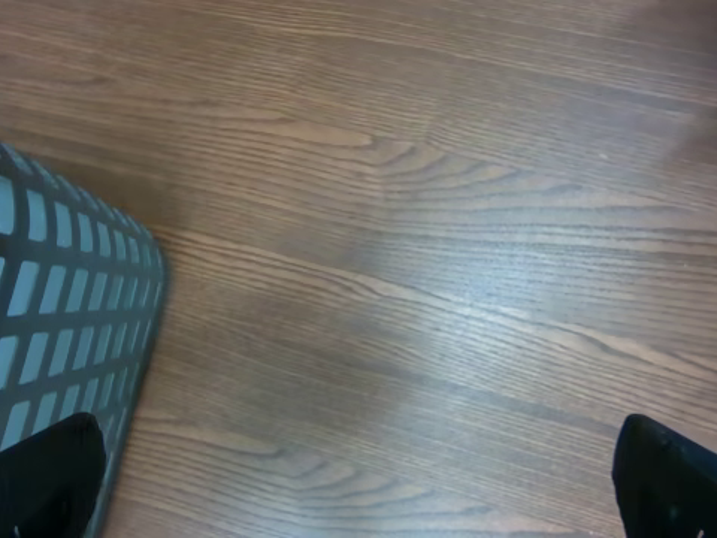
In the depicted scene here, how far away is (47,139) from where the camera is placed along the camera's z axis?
46.0 centimetres

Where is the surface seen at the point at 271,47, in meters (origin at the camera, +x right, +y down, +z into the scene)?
(-0.082, -0.208, 0.453)

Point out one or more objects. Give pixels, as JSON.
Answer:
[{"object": "grey mesh basket", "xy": [5, 314]}]

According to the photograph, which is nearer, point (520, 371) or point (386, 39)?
point (520, 371)

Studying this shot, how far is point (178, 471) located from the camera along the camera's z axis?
426 millimetres

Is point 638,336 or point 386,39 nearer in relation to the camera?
point 638,336

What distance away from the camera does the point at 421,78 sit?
1.444 ft

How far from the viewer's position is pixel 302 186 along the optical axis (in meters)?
0.44

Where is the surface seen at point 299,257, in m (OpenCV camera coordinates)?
(-0.053, -0.010, 0.434)

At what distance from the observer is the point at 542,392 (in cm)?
41.0

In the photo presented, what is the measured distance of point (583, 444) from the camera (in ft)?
1.32

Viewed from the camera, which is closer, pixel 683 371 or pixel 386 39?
pixel 683 371

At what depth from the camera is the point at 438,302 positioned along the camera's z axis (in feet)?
1.38

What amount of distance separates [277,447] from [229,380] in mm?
72

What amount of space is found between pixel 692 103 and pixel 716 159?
2.06 inches

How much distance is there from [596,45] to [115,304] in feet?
1.47

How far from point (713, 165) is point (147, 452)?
55.5 cm

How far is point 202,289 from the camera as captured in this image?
43.7 cm
